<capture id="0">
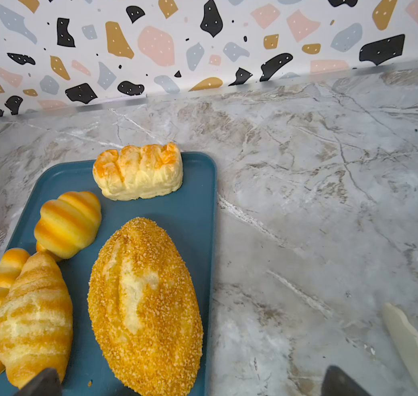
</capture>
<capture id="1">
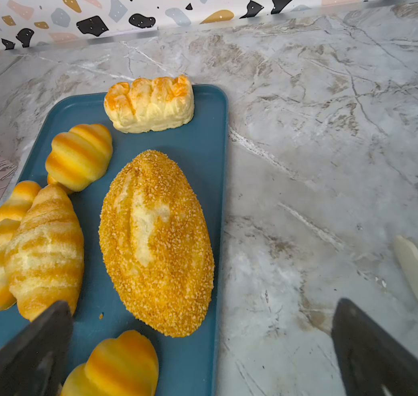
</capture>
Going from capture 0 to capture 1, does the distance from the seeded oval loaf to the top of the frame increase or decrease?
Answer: decrease
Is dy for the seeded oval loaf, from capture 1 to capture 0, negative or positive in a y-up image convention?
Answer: negative
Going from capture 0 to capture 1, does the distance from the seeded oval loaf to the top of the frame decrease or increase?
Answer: decrease
